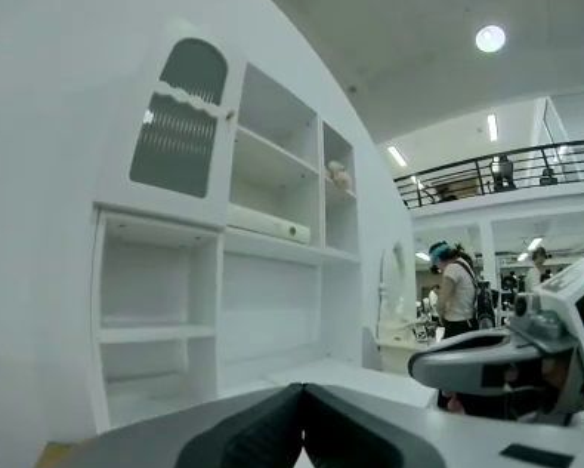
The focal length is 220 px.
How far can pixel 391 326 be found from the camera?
1505mm

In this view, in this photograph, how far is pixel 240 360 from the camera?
2.467ft

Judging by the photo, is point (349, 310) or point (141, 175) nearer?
point (141, 175)

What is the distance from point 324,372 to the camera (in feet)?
2.77

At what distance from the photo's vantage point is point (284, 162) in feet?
2.71

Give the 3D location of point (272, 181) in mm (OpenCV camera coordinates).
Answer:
(-83, -228, 966)

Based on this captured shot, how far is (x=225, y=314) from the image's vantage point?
0.76 meters

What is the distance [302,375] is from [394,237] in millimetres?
1672

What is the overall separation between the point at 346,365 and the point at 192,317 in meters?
0.75

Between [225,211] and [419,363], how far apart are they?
522mm

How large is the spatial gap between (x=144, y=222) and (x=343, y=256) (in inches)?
28.63

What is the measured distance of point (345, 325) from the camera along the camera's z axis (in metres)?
1.01

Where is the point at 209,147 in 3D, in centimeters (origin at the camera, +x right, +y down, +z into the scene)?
(-21.5, -23.1, 56.4)

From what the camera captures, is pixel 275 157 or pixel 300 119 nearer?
pixel 275 157

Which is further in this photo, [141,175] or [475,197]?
[475,197]

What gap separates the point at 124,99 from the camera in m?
0.42

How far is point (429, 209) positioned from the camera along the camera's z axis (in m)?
3.90

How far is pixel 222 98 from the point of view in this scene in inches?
24.45

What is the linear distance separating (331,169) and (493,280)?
3.59 m

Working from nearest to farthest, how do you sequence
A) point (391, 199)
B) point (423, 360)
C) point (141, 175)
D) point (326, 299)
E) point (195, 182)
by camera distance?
point (423, 360)
point (141, 175)
point (195, 182)
point (326, 299)
point (391, 199)

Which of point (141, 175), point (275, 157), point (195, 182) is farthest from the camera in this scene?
point (275, 157)

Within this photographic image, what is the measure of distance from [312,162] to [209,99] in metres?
0.48

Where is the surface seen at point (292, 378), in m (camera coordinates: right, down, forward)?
(-0.003, 0.574, 0.776)
